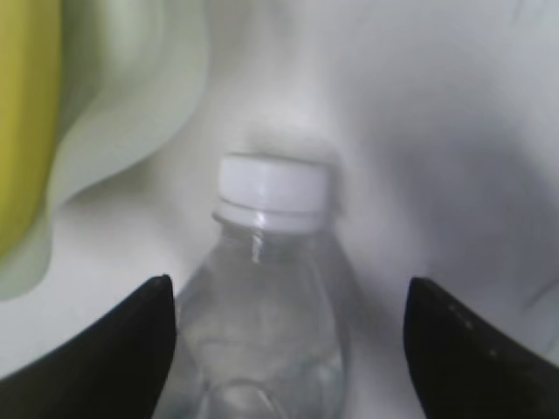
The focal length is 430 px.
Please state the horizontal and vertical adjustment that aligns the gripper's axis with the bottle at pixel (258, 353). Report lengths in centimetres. The sideways and vertical offset from the gripper's axis to the bottle at pixel (258, 353) is 1.0 cm to the left and 2.3 cm down.
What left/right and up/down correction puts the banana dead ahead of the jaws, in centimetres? Needs 7.4 cm to the left and 7.7 cm up to point at the banana.
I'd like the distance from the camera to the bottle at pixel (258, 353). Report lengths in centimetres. 14.1 cm from the camera.
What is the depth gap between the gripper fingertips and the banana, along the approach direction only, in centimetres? 3.3 cm ahead.
